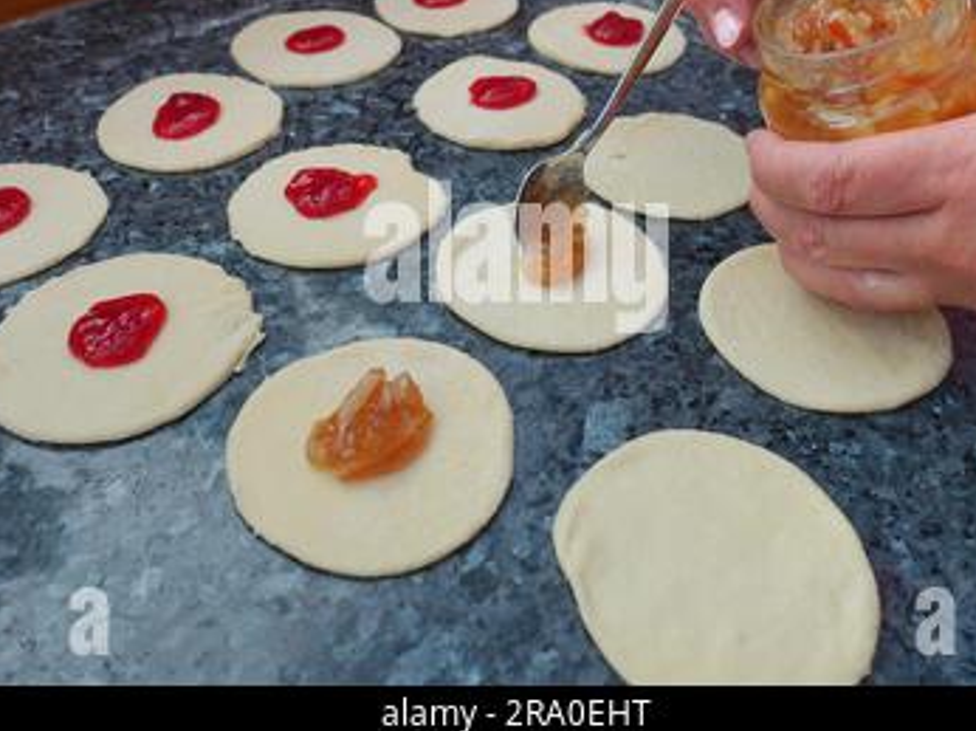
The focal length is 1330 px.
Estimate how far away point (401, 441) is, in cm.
43.5
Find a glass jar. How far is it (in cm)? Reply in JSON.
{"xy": [878, 57], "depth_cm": 40.1}
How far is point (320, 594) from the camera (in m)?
0.408
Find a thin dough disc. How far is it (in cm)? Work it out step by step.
Position in the image: (715, 565)
Edges: (562, 503), (875, 630)
Apparent size = sqrt((875 - 562)^2 + (630 - 503)^2) = 338 px
True size ≈ 10.4 cm
Depth = focal length * true size / apparent size = 1330 * 10.4 / 338 = 40.9 cm
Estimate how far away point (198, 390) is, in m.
0.461
